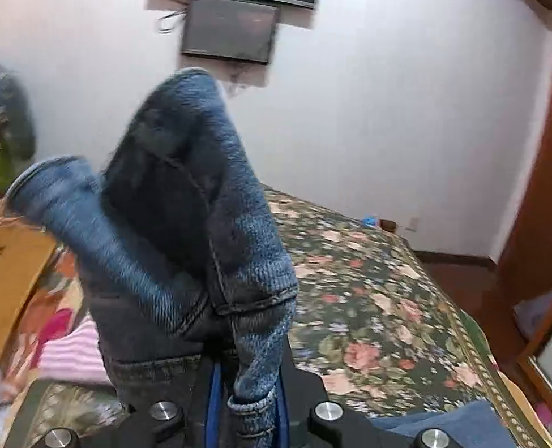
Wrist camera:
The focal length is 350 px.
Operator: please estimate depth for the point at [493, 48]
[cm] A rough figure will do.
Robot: I'd say 160 cm.
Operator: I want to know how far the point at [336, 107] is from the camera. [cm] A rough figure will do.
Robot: Roughly 163 cm.
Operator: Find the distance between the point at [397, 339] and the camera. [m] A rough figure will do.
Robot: It's roughly 0.52 m from the lens.
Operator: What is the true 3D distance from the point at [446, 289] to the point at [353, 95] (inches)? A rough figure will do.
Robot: The distance is about 48 in.
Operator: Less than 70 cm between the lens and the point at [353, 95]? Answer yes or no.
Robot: no
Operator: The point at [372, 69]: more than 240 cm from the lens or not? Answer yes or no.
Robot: no
